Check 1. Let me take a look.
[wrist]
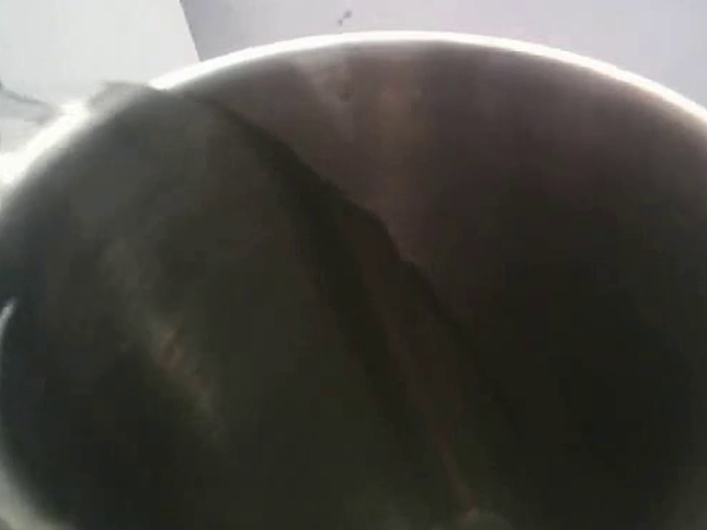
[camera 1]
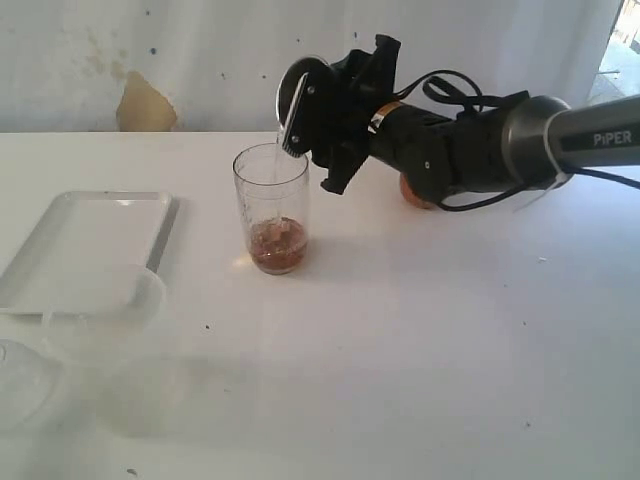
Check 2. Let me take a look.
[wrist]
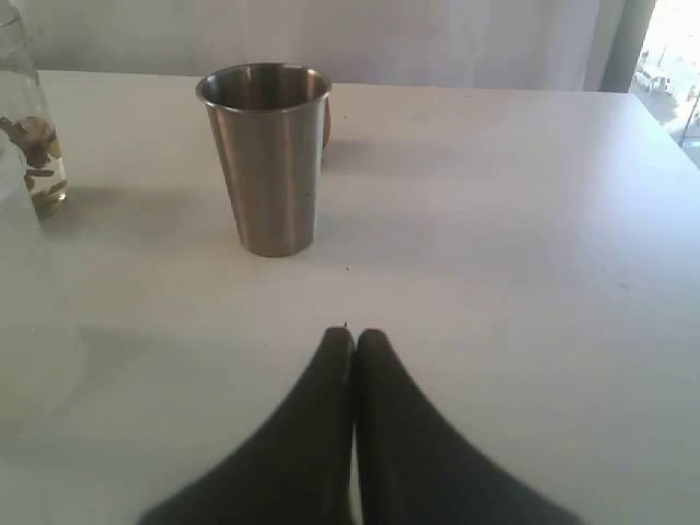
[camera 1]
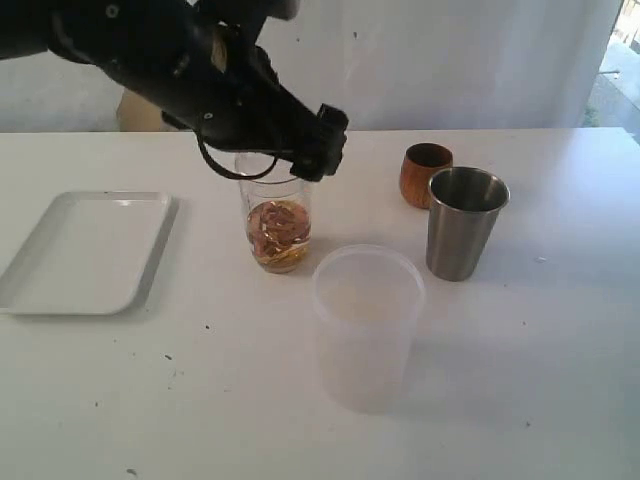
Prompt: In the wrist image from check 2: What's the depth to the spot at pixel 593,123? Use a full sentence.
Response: The spot at pixel 593,123 appears at a camera distance of 61.6 cm.

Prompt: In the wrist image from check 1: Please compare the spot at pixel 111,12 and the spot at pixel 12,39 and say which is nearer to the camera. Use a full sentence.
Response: Looking at the spot at pixel 111,12 and the spot at pixel 12,39, the camera sits closer to the spot at pixel 12,39.

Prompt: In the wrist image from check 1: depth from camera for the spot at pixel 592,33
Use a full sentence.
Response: The spot at pixel 592,33 lies at roughly 39.8 cm from the camera.

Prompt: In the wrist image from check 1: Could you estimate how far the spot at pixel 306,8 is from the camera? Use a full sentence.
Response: The spot at pixel 306,8 has a depth from the camera of 47.2 cm.

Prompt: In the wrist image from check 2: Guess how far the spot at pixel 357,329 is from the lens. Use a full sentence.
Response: The range from the camera to the spot at pixel 357,329 is 34.4 cm.

